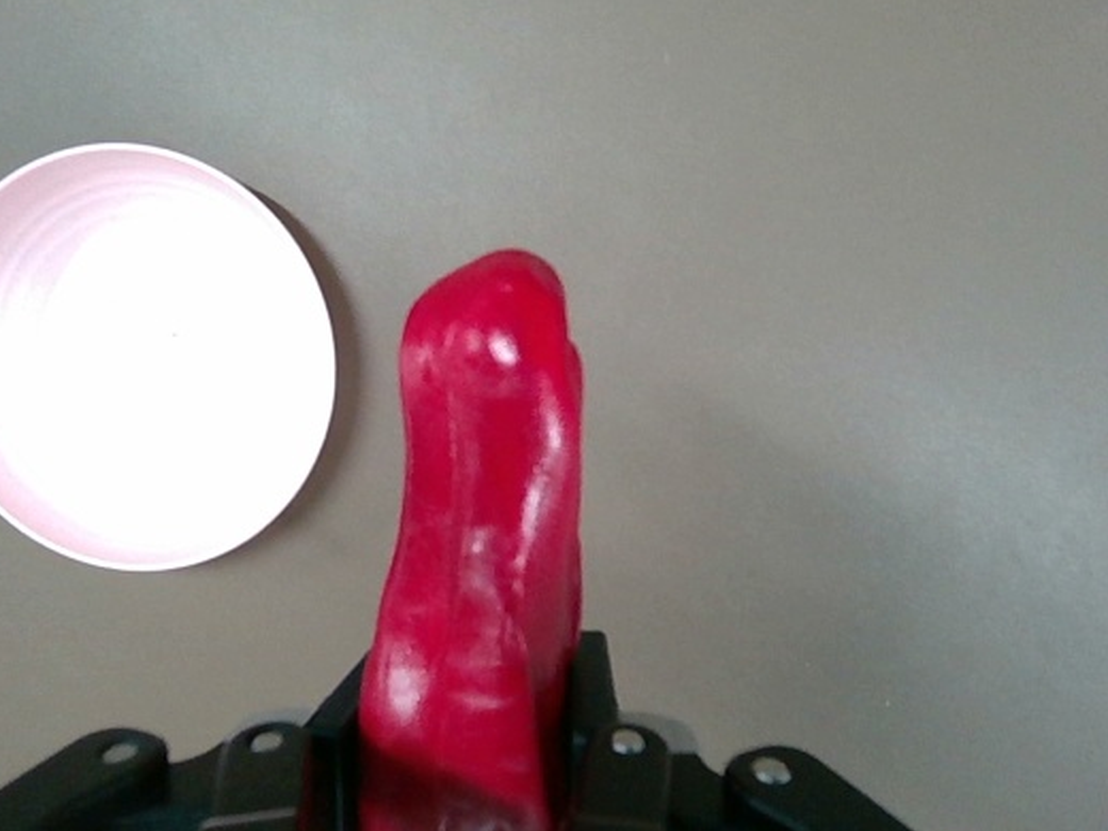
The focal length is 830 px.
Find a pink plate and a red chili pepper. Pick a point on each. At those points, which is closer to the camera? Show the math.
Pink plate: pixel (131, 356), depth ~ 39.7 cm
Red chili pepper: pixel (461, 697), depth ~ 11.5 cm
Depths: 11.5 < 39.7
Closer to the camera: red chili pepper
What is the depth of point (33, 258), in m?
0.390
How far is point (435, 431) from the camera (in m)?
0.114
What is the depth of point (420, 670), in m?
0.118
